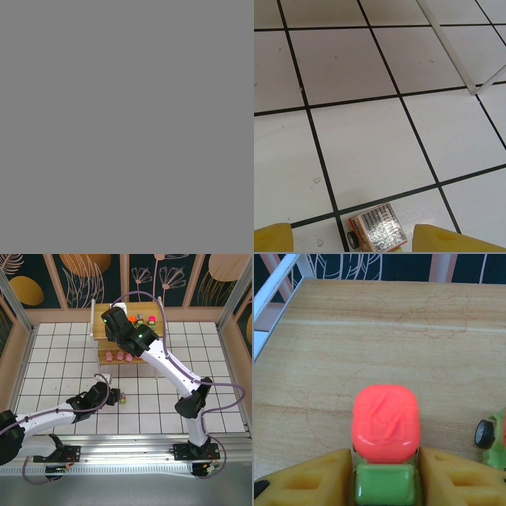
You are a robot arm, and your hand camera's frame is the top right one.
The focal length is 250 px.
the striped-top green vehicle at pixel (379,241) depth from viewpoint: 0.162 metres.
sideways and up-down gripper shift to the striped-top green vehicle at pixel (379,241): 0.018 metres to the right / 0.056 metres down.
